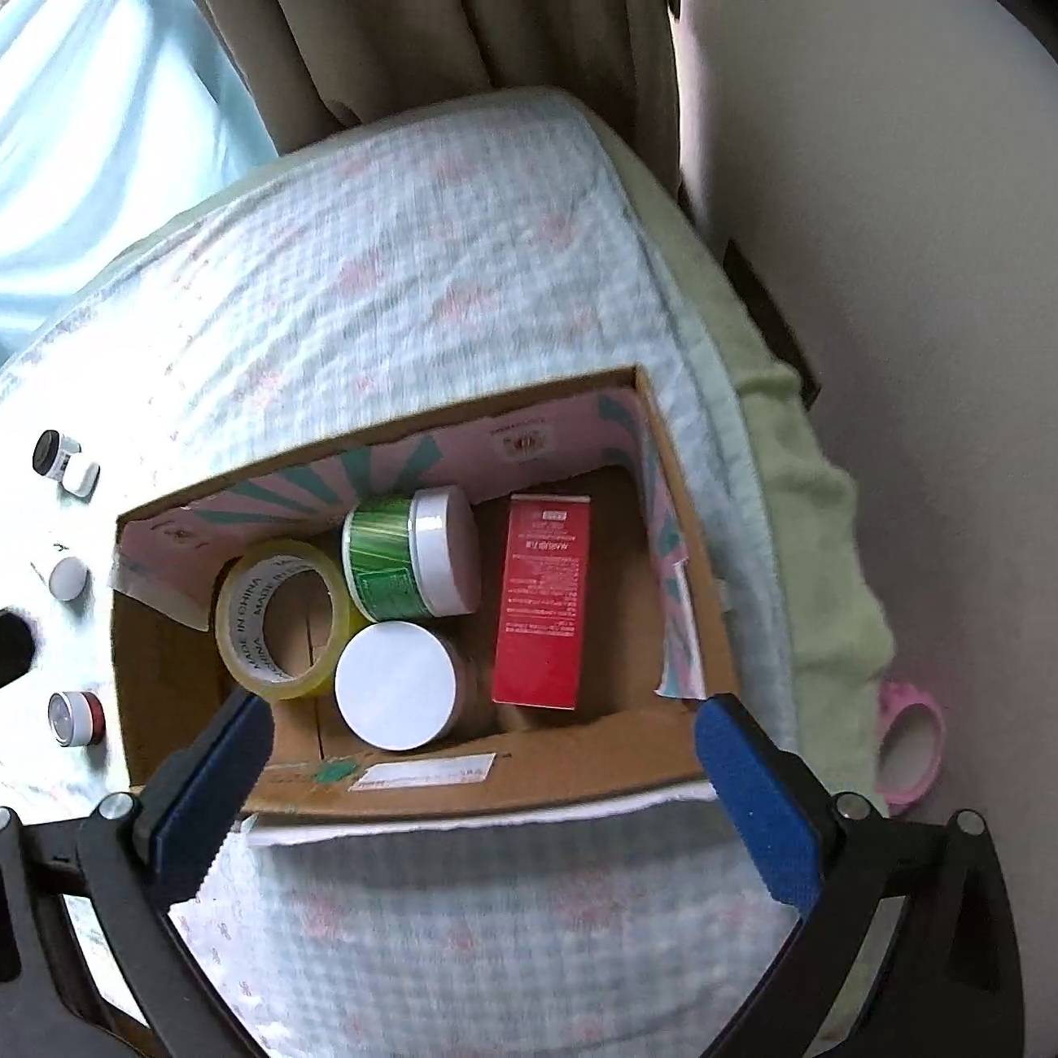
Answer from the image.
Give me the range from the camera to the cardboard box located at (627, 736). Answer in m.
~0.209 m.
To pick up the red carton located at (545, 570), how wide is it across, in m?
~0.041 m.
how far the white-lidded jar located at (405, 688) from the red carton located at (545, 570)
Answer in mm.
~93 mm.
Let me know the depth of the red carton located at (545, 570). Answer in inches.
~9.5 in.
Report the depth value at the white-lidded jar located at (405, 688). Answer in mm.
~246 mm.
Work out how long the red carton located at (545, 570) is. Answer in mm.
~104 mm.
